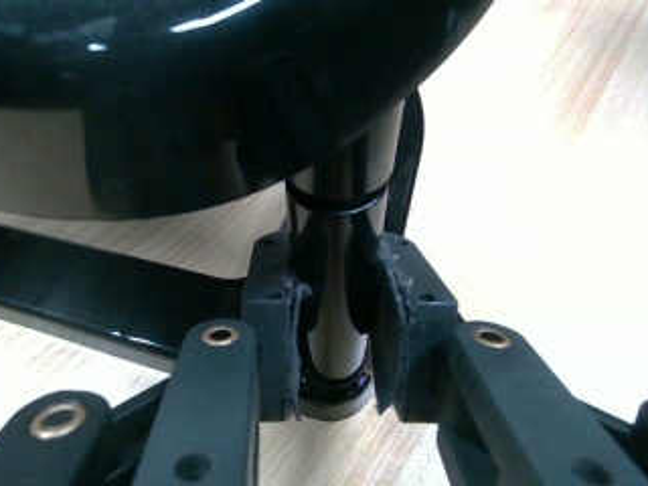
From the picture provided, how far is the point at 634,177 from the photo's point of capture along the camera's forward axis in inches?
7.20

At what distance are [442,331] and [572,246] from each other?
107 millimetres

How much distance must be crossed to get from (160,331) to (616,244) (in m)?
0.153

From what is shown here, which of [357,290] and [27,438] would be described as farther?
[357,290]

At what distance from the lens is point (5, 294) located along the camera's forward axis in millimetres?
120

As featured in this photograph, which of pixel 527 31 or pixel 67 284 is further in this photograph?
pixel 527 31

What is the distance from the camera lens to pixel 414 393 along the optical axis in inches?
3.13

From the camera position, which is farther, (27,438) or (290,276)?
(290,276)

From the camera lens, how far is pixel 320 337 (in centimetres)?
9.0

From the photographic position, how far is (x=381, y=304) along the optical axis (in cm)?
8.6

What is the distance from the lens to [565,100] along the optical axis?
0.706 ft

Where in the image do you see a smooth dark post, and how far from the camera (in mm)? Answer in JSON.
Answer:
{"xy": [335, 294], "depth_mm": 83}

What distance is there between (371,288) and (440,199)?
0.097 metres

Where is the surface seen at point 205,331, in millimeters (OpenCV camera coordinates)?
(-19, 14, 71)

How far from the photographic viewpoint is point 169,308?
11.4cm

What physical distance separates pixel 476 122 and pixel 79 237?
177 millimetres

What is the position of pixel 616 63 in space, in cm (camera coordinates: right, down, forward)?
(14.9, -9.2, 23.7)

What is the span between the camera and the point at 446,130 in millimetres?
201
